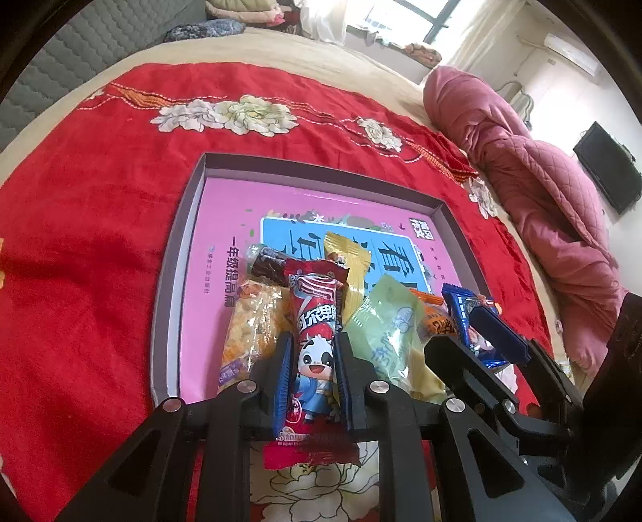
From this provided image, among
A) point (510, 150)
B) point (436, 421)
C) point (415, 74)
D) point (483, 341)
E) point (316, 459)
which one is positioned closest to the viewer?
point (436, 421)

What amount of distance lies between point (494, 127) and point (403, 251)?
66.5cm

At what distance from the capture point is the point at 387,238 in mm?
258

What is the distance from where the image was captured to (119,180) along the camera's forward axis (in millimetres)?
168

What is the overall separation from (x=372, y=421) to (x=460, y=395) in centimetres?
4.8

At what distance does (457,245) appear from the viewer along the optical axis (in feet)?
0.906

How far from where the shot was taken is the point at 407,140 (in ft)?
1.383

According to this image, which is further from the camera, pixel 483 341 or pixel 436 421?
pixel 483 341

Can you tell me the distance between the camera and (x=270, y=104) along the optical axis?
0.323m

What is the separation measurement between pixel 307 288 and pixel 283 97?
38.8 centimetres

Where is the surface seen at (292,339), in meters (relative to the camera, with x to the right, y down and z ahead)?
(-0.012, 0.032, 0.119)

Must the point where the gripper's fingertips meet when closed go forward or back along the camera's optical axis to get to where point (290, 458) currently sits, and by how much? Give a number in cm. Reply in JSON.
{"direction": "back", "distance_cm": 4.1}

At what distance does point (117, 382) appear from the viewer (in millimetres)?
108

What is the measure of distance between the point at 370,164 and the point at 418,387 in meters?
0.297

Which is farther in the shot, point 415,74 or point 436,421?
point 415,74

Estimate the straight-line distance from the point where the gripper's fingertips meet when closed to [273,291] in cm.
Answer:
4.0

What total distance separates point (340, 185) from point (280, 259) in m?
0.138

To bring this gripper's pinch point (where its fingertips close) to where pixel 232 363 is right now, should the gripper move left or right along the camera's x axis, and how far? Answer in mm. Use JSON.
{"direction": "left", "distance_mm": 43}

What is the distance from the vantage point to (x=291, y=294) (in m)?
0.142

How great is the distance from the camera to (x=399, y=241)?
262 mm

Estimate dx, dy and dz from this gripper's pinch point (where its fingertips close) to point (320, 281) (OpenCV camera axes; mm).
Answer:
(3, -31, 12)

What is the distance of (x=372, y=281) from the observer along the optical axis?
0.217 m

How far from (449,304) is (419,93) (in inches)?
51.90

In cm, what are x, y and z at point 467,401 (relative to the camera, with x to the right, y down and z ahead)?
(6.4, 5.3, 8.0)

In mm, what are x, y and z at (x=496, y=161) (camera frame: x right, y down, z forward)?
(549, -344, 544)

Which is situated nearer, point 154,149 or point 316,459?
point 316,459

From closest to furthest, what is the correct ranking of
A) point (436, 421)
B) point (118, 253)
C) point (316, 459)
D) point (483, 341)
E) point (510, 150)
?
point (436, 421)
point (316, 459)
point (118, 253)
point (483, 341)
point (510, 150)
